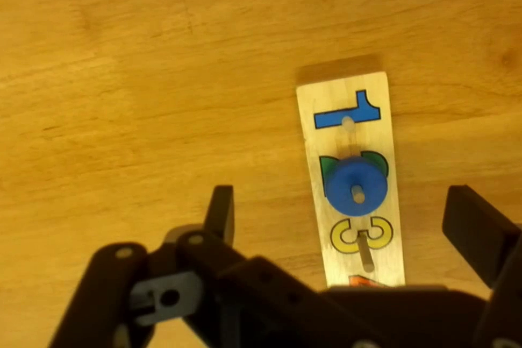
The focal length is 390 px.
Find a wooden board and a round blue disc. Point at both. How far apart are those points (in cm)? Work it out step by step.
Wooden board: at (336, 141), depth ≈ 24.8 cm
Round blue disc: at (357, 172), depth ≈ 24.3 cm
Gap in the image plane ≈ 2.3 cm
Depth gap = 24.8 − 24.3 = 0.5 cm
Straight-line distance = √(gap in the image plane² + depth gap²) = √(2.3² + 0.5²) = 2.4 cm
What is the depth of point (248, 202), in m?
0.27
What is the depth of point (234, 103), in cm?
25.1
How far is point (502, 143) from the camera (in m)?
0.25
